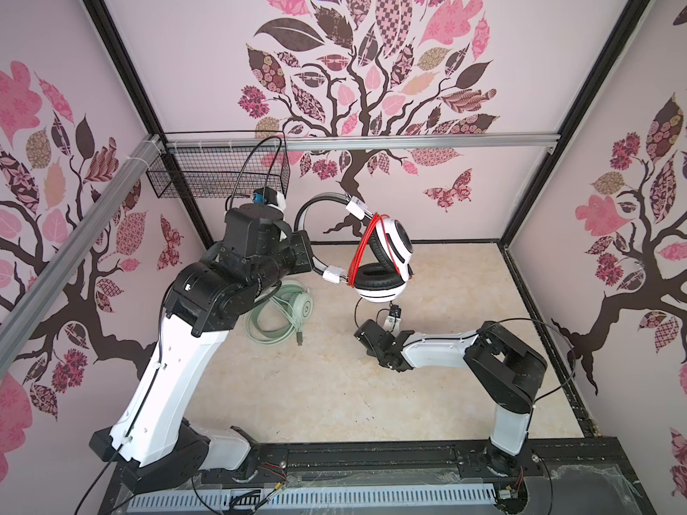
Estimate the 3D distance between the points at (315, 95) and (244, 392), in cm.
84.6
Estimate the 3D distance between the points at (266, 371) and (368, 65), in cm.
87.7
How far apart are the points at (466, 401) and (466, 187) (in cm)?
71.7
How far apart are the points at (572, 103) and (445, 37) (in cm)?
42.2
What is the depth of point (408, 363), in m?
0.676
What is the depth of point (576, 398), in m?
0.908
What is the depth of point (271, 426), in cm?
81.9
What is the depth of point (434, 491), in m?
0.724
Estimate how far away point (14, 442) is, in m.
0.529
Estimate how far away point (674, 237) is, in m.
0.640
